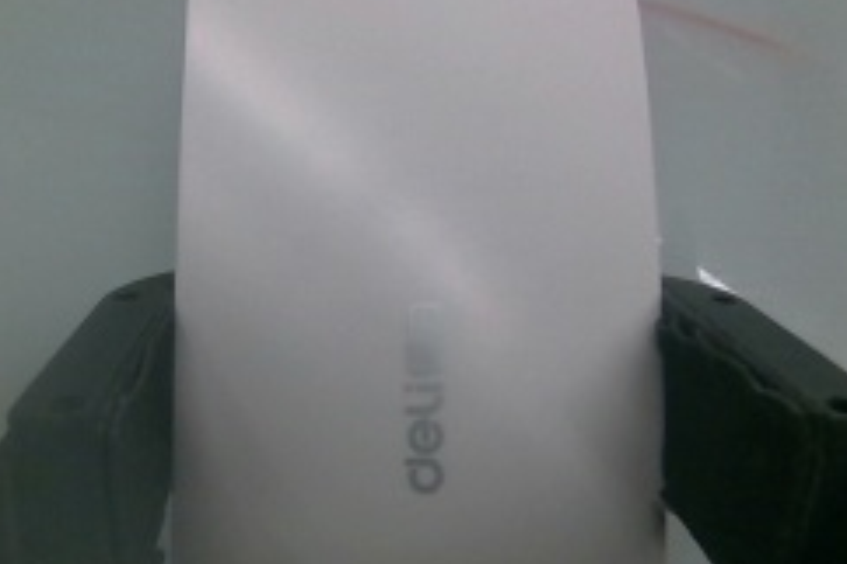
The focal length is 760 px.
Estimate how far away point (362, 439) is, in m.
0.086
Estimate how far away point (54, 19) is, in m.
0.154
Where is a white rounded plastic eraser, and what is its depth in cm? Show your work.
Location: (414, 516)
Edges: (180, 306), (656, 306)
Size in the image = 656 - 180 = 476 px
True size ≈ 5.6 cm
Distance from the camera = focal length × true size / size in the image = 760 × 5.6 / 476 = 8.9 cm
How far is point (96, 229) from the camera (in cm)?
15.2
